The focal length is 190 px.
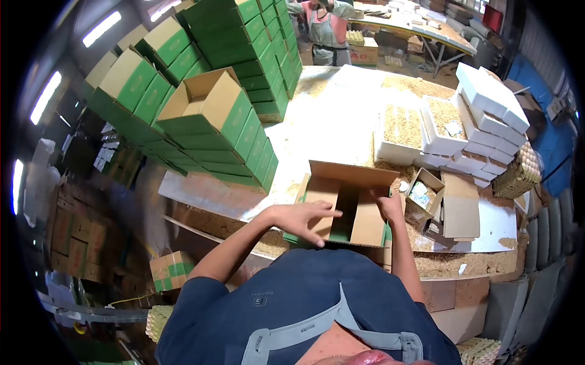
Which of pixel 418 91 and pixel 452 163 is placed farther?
pixel 418 91

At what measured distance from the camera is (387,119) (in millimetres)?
705

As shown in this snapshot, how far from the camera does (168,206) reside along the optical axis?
1.691 metres

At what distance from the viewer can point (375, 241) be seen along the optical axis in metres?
0.462

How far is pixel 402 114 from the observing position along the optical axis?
2.314 ft

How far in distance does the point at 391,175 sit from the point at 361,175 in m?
0.084

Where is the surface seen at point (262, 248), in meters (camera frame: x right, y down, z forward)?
(-0.194, 0.347, 0.899)

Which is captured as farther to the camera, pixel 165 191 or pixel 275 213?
pixel 165 191

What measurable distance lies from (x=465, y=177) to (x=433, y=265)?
0.454 metres

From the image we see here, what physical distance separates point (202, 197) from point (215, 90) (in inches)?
25.62

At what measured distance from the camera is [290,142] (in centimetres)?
97.3

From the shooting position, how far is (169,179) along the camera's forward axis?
39.59 inches

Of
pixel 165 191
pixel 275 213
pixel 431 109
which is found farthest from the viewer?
pixel 165 191

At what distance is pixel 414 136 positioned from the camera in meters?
0.646

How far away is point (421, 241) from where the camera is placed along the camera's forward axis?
26.18 inches

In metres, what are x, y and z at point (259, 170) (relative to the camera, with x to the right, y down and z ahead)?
(-0.166, -0.041, 0.753)

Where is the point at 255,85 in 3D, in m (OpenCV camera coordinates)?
(-0.205, -0.427, 0.752)

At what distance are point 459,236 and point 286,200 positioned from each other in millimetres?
785

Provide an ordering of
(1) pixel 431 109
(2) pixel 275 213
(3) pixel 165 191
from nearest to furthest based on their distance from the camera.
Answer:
1. (2) pixel 275 213
2. (1) pixel 431 109
3. (3) pixel 165 191

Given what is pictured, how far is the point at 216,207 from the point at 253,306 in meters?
0.772

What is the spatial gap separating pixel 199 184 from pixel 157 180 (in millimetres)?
1247

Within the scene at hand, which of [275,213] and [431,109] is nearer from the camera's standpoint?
[275,213]

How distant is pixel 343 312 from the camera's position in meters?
0.181
